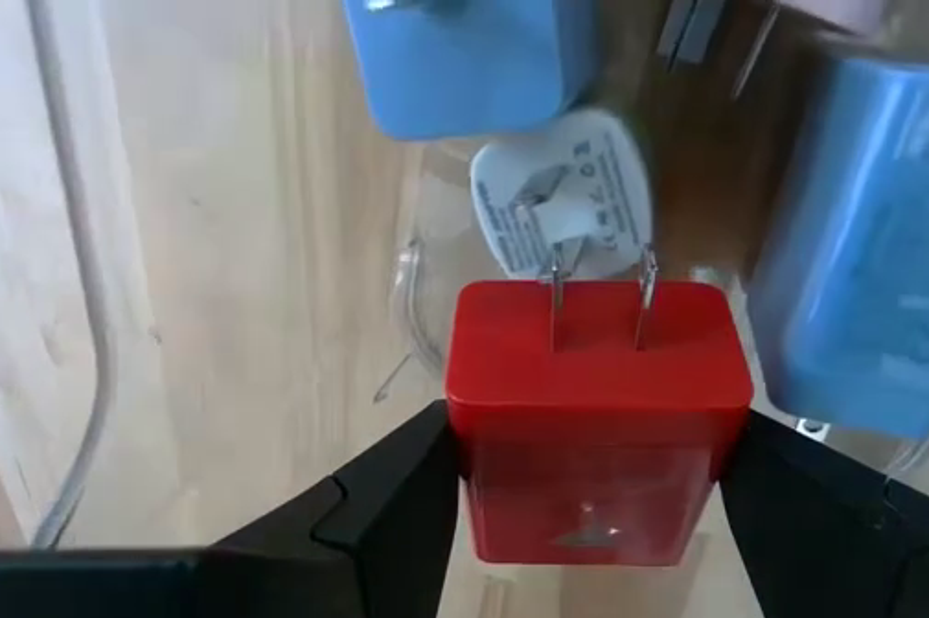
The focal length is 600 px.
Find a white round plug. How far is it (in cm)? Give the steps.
Pixel: (563, 181)
Edge pixels: (484, 235), (646, 174)
Size in the image = √((646 − 484)² + (235 − 174)²) = 173 px
True size ≈ 3.1 cm
Depth = focal length × true size ÷ size in the image = 600 × 3.1 ÷ 173 = 10.8 cm
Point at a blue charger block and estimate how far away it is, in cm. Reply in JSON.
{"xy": [907, 240], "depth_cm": 8.9}
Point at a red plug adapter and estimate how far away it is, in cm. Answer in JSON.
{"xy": [598, 442], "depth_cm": 9.2}
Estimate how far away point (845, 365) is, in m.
0.100
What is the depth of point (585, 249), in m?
0.110
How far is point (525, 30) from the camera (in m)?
0.080
